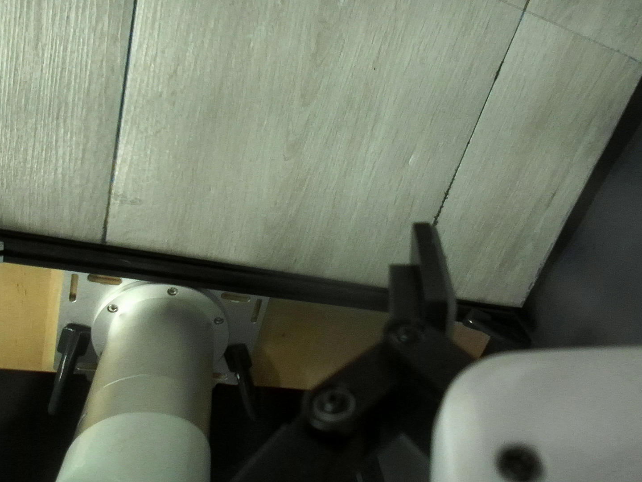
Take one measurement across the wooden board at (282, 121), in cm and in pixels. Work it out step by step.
Actual size ≈ 29.8 cm
Edges: (125, 101), (465, 146)
Size in pixels = √((465 − 125)² + (146 − 101)²) = 343 px
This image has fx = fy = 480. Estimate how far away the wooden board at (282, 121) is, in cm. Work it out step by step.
Depth = focal length × actual size / size in pixels = 480 × 29.8 / 343 = 41.7 cm
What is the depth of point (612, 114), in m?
0.496
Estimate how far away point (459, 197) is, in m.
0.495
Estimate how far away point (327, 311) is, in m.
0.520
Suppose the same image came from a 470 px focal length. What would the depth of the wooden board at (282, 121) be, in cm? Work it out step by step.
Depth = focal length × actual size / size in pixels = 470 × 29.8 / 343 = 40.8 cm
